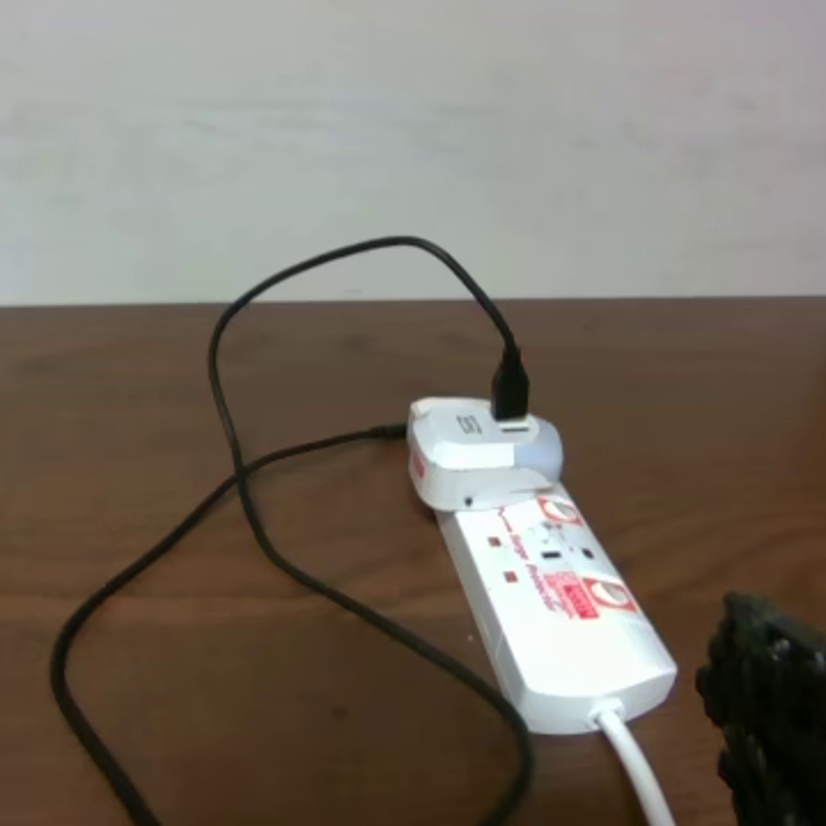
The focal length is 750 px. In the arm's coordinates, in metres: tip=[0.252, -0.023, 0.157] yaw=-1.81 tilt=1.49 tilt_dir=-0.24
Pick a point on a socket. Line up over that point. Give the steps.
Socket: at (556, 583)
Going straight down, the gripper lands: below the image
Offset right in the image ≈ 0.099 m
Offset up in the image ≈ 0.171 m
Image right, in the arm's axes = (cos(yaw), sin(yaw)) = (cos(-1.81), sin(-1.81)) = (-0.237, -0.972)
Image up, in the arm's axes = (-sin(yaw), cos(yaw)) = (0.972, -0.237)
Move = offset right · image right + offset up · image up = 0.099 · (-0.237, -0.972) + 0.171 · (0.972, -0.237) = (0.143, -0.137) m
New position = tip + move = (0.252, -0.023) + (0.143, -0.137) = (0.395, -0.160) m
Distance to move = √(0.143² + (-0.137)²) = 0.198 m
Already lined up (within 0.02 m)? 0.198 ≥ 0.02, so no
